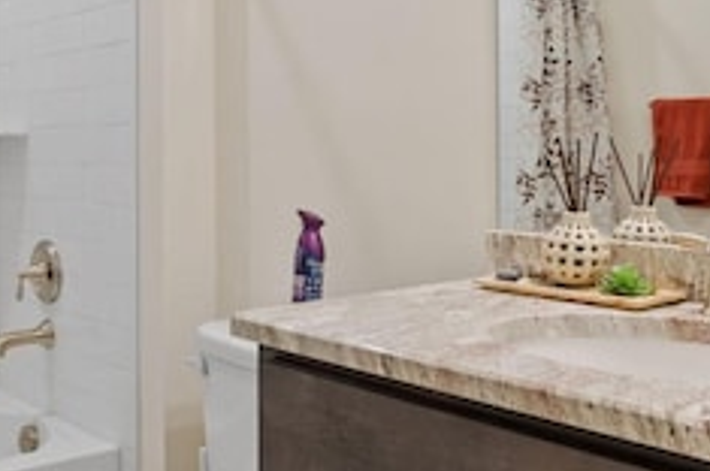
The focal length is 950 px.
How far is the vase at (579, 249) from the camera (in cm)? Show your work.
Endpoints: (574, 211), (574, 288)
True size ≈ 11.1 cm
Size in pixels = 288 - 211 = 77 px
Depth = focal length × true size / size in pixels = 950 × 11.1 / 77 = 136.9 cm
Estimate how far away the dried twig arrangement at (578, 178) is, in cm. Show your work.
Endpoints: (574, 137), (574, 213)
True size ≈ 11.9 cm
Size in pixels = 213 - 137 = 76 px
Depth = focal length × true size / size in pixels = 950 × 11.9 / 76 = 148.8 cm
